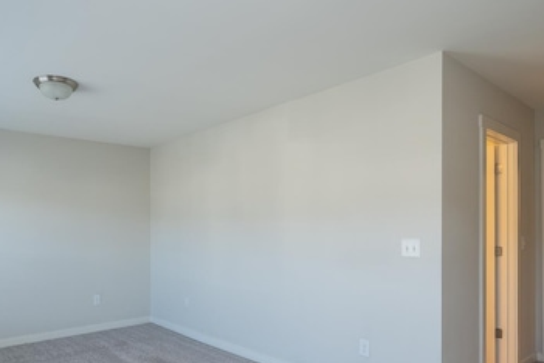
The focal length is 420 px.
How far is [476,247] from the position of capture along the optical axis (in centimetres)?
340

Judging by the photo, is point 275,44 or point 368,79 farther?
point 368,79

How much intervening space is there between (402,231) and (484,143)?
99 cm

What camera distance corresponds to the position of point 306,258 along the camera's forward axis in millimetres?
3759

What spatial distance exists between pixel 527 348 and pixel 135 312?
4324 millimetres

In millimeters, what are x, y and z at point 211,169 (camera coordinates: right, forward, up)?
(-722, 4839, 118)

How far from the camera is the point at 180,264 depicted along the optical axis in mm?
5153

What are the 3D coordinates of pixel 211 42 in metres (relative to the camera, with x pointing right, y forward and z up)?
(-0.40, 2.71, 0.84)

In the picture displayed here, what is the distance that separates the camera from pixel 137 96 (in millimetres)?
3630

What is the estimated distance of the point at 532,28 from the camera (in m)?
2.85

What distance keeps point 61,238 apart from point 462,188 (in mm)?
4170

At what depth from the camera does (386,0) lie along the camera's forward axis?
2.39 meters

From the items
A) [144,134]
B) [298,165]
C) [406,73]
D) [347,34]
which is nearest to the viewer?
[347,34]

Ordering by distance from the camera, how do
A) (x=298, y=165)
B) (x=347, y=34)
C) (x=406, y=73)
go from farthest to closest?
(x=298, y=165)
(x=406, y=73)
(x=347, y=34)

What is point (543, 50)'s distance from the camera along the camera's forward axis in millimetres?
3186

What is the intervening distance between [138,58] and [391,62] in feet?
5.72

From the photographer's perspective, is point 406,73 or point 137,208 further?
point 137,208

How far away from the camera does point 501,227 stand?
4.20m

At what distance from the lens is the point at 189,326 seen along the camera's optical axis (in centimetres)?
491

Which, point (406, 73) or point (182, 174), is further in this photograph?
point (182, 174)

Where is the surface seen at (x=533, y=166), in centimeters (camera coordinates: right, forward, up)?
(244, 465, 10)

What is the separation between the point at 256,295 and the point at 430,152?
207cm

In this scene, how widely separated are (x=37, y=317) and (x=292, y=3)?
4292 mm
